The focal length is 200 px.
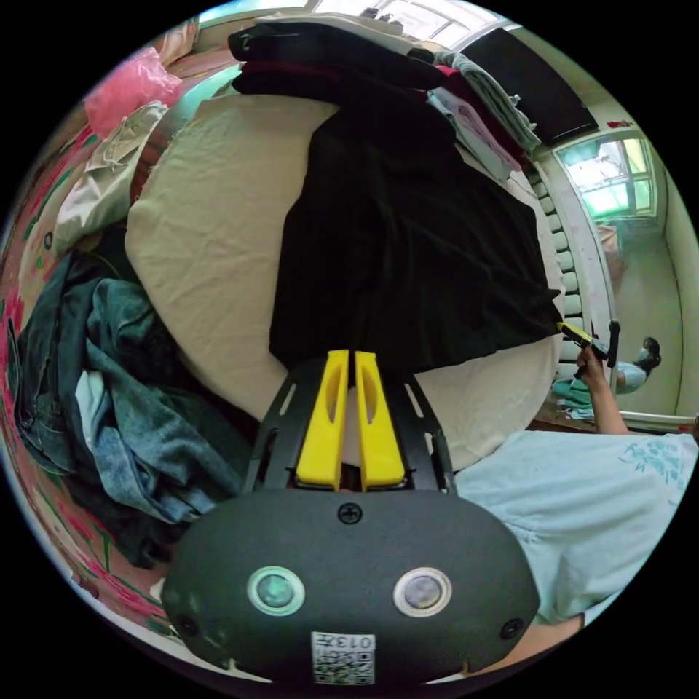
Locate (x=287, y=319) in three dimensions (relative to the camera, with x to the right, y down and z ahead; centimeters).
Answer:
(-5.9, -3.2, 17.6)

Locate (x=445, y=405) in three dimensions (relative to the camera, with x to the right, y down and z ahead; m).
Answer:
(0.122, 0.066, 0.253)

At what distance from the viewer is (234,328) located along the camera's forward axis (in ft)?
0.524

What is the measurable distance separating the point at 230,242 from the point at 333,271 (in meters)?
0.104

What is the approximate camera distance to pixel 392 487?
60mm

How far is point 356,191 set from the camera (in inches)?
7.04

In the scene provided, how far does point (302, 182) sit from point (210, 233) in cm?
11.2

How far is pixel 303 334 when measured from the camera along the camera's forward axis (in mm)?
185

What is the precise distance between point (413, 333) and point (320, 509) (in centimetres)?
20.2

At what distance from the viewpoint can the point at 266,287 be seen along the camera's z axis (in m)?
0.168

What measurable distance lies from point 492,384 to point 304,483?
34.2cm

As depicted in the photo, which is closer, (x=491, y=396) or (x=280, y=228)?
(x=280, y=228)

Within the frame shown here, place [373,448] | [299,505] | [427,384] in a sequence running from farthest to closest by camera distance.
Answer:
[427,384]
[373,448]
[299,505]

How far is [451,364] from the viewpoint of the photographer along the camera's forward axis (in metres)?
0.245

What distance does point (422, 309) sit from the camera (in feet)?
0.736

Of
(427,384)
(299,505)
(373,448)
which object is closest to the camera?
(299,505)

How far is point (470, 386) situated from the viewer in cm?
27.1

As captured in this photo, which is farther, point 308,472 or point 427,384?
point 427,384

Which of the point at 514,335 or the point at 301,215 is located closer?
the point at 301,215

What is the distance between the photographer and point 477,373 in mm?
277

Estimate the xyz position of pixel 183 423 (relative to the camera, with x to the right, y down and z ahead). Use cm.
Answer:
(-14.8, 5.9, 13.4)

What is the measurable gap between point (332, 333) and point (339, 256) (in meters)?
0.078

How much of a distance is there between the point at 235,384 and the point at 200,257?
121 mm
